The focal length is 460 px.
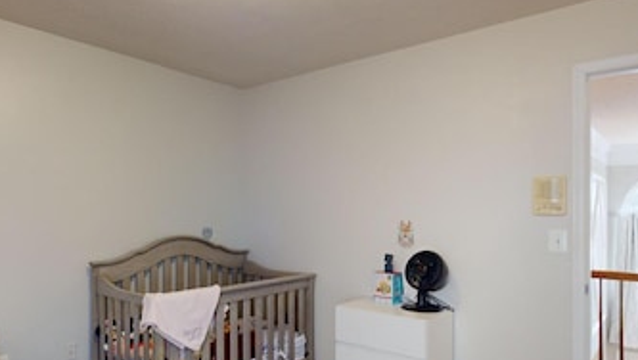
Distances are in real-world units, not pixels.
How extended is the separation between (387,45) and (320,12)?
0.67m

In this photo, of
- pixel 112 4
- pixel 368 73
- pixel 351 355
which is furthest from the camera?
pixel 368 73

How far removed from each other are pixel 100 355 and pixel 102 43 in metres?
1.93

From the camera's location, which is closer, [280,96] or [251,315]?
[251,315]

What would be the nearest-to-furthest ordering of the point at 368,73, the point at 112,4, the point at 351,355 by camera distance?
the point at 112,4, the point at 351,355, the point at 368,73

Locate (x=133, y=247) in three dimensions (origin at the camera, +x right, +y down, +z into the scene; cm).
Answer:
(-128, 47, 301)

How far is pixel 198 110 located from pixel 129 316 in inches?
67.7

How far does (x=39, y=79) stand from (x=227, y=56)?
3.80 ft

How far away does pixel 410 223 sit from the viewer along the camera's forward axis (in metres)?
3.01

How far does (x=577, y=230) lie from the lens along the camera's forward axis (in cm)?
249

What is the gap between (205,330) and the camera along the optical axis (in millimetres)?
2477

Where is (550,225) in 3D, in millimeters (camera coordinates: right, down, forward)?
(1183, 246, 2555)

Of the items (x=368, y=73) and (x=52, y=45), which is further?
(x=368, y=73)

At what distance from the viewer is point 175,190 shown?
334cm

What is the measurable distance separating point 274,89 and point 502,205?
1.93 metres

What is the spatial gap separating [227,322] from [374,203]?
124 cm

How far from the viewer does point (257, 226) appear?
12.4 ft

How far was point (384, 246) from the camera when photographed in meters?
3.13

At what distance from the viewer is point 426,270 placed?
109 inches

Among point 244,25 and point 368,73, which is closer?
point 244,25

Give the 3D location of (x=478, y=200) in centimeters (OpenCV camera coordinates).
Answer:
(89, 13, 278)

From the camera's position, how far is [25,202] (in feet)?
8.17

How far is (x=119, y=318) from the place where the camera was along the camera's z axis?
2529 millimetres
